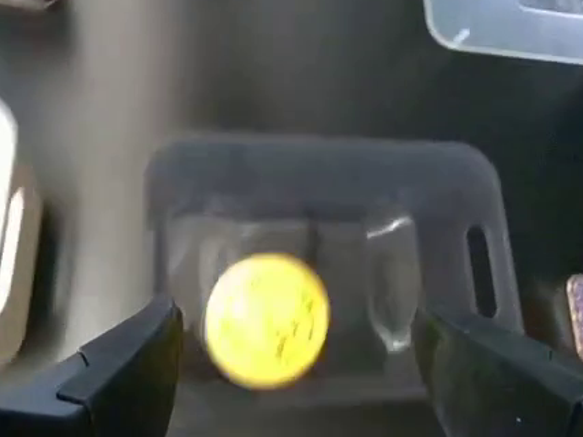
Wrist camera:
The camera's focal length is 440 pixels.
> how far the yellow lid located at 268,320 from gripper fingers
Around 7.0 cm.
